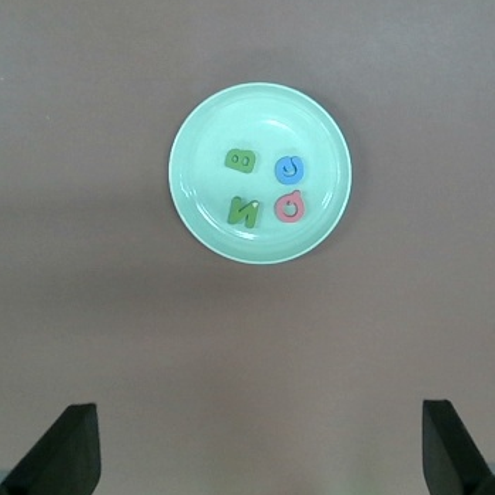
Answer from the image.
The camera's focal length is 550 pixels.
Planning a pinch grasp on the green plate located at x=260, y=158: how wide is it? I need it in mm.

roughly 197 millimetres

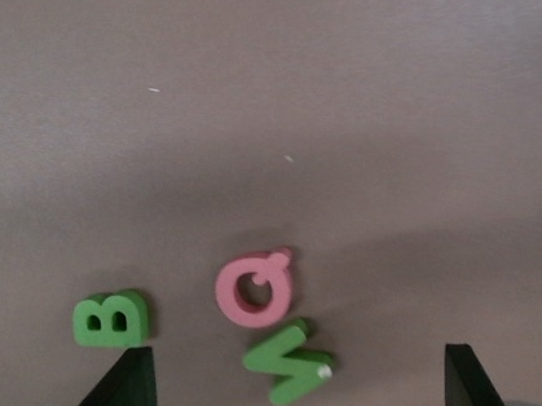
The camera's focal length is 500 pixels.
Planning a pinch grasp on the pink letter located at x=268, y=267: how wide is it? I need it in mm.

roughly 33 millimetres

